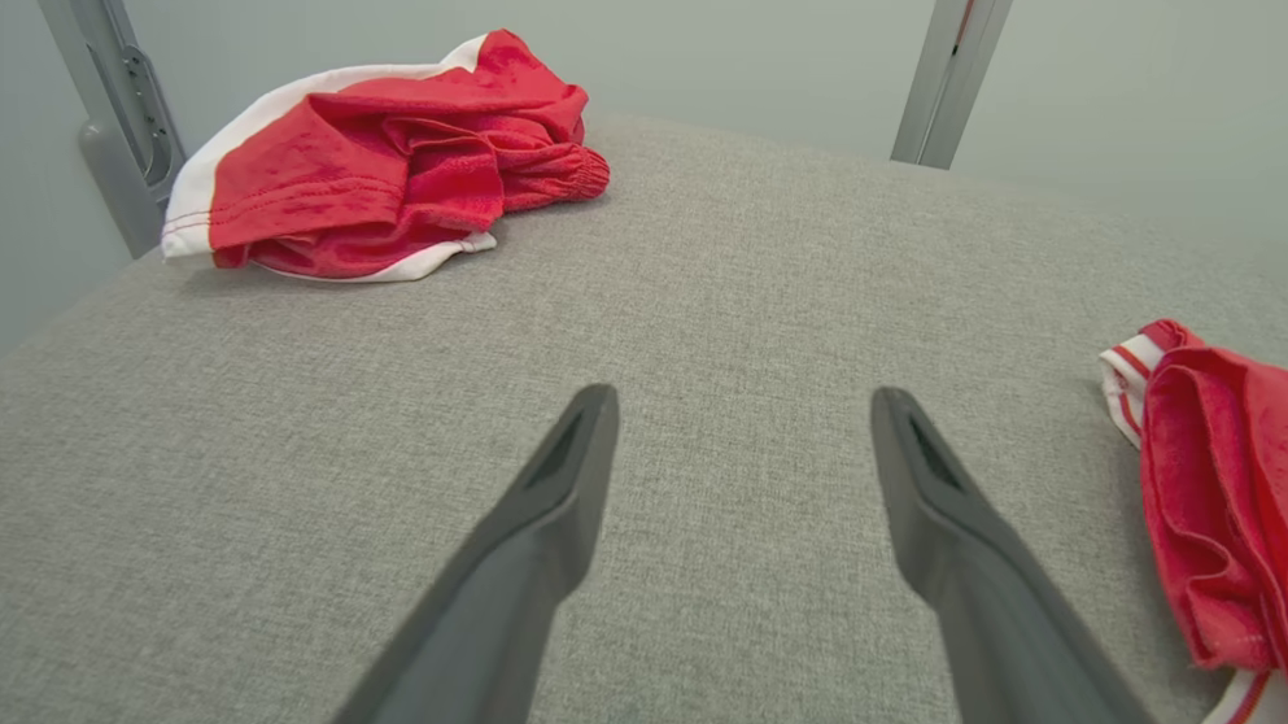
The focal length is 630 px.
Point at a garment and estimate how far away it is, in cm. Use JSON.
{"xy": [358, 177], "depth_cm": 24.3}
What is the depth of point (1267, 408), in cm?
19.2
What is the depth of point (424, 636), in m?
0.06
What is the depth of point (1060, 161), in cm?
71.9
